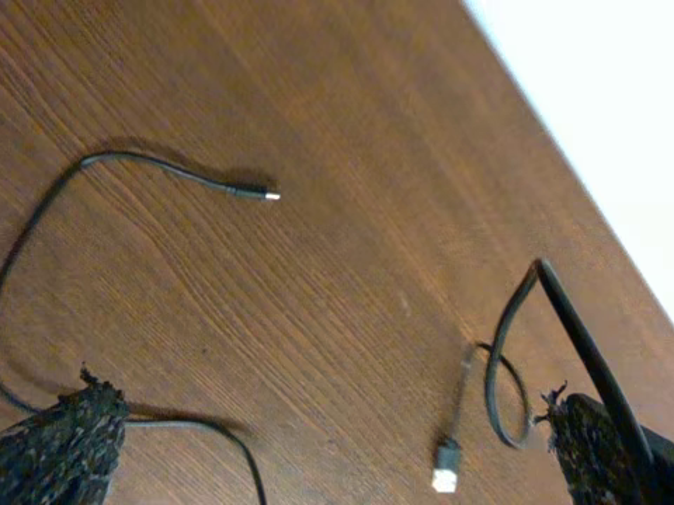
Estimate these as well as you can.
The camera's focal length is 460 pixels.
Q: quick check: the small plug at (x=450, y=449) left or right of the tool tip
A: right
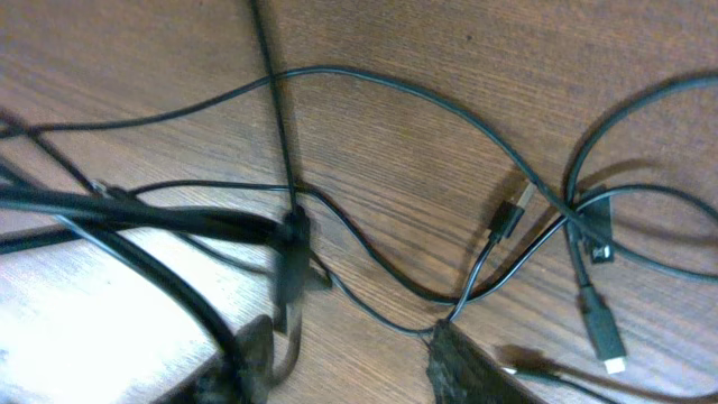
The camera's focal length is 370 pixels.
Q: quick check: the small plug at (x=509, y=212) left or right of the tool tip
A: right
